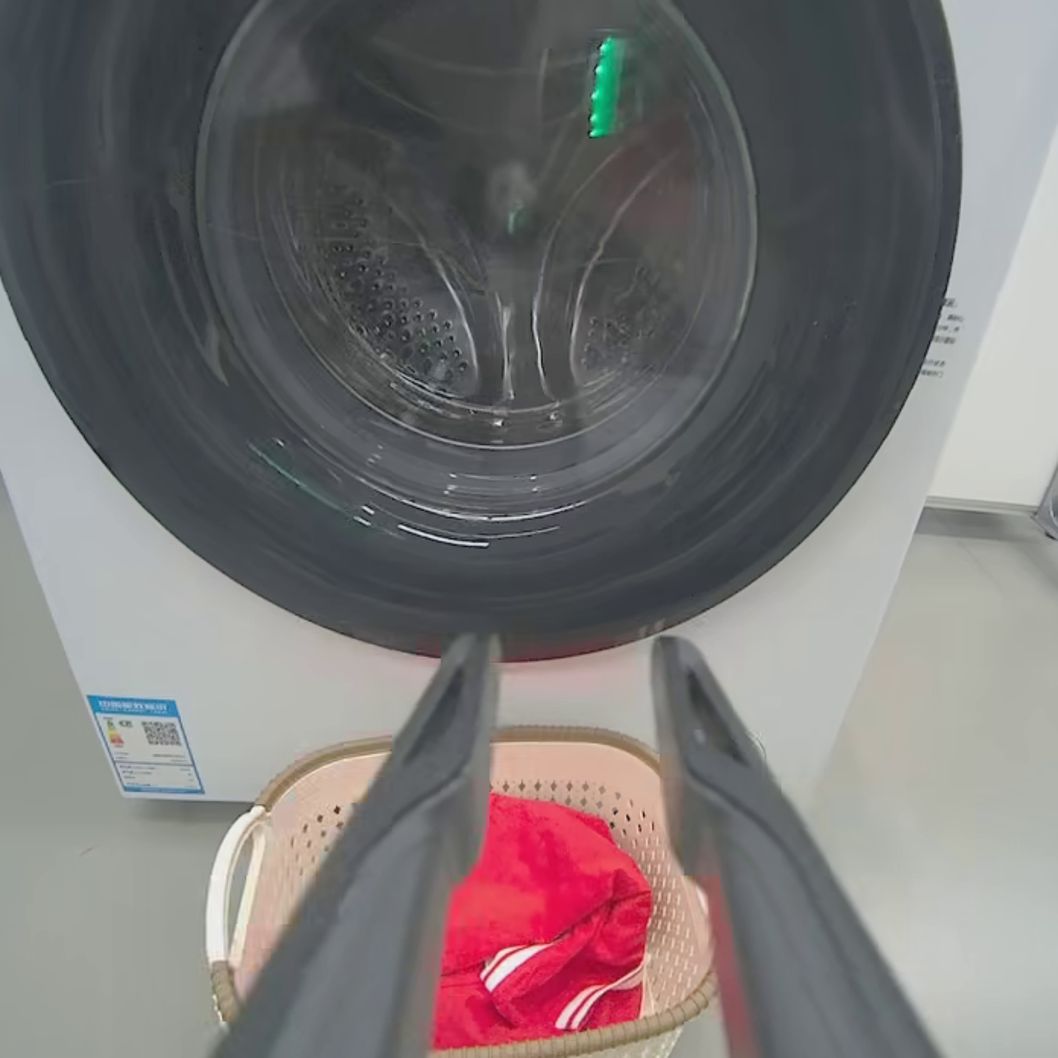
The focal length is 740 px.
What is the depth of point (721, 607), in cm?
46.8
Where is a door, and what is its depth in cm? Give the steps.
Location: (829, 304)
Edge pixels: (23, 330), (932, 330)
Span in pixels = 932 − 23 = 909 px
Physical span ≈ 44.0 cm
Depth = focal length × physical span / span in pixels = 740 × 44.0 / 909 = 35.8 cm
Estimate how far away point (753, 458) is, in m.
0.42
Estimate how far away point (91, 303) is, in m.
0.35
